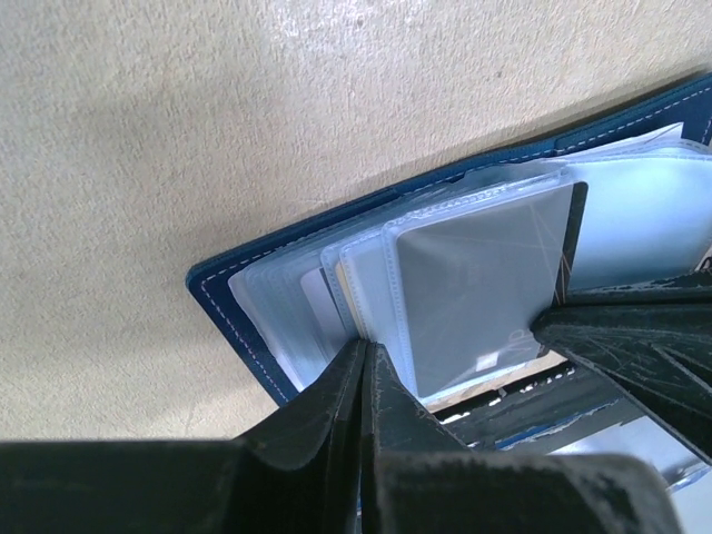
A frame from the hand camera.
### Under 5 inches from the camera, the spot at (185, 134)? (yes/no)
yes

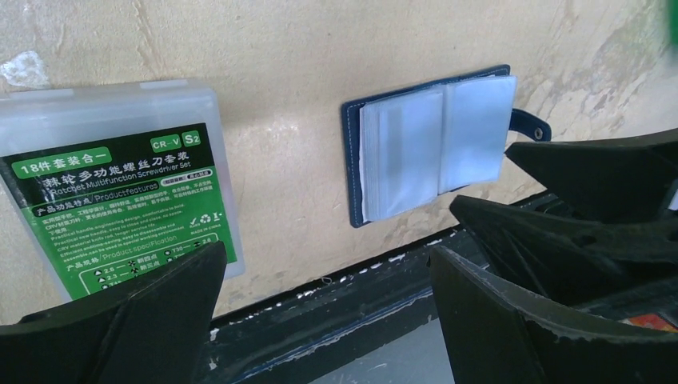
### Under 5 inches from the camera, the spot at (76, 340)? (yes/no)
yes

